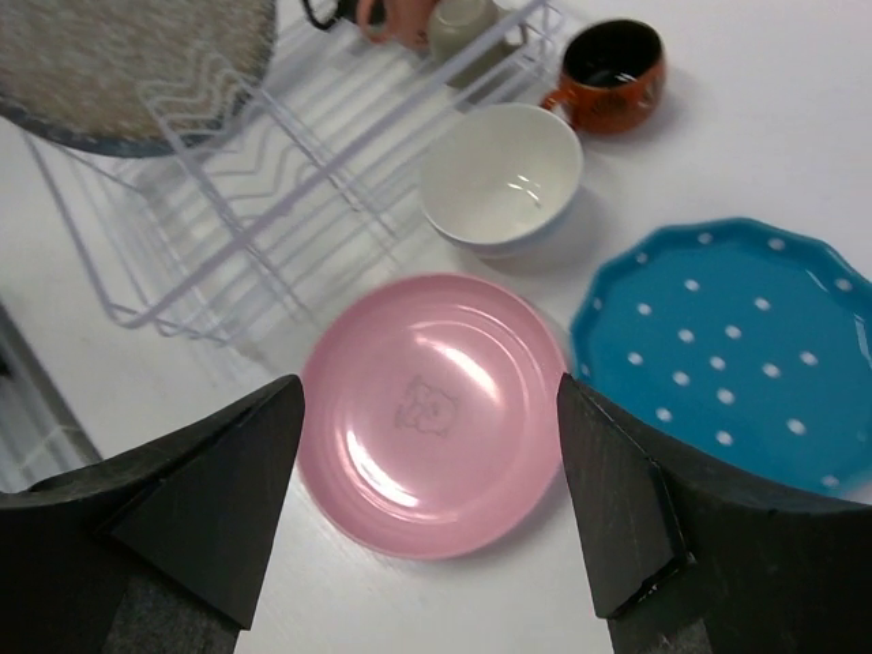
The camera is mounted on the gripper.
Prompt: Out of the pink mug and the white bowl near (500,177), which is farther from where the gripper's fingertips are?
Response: the pink mug

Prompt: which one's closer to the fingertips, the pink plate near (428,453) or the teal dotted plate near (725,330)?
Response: the pink plate

